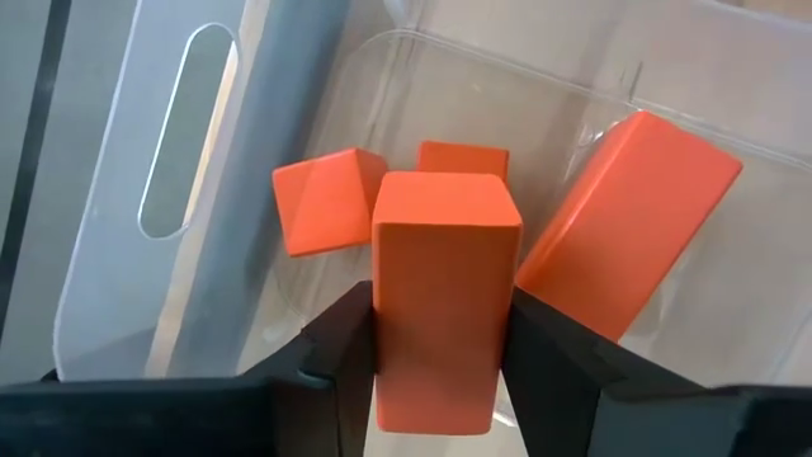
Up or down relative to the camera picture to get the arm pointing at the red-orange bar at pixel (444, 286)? up
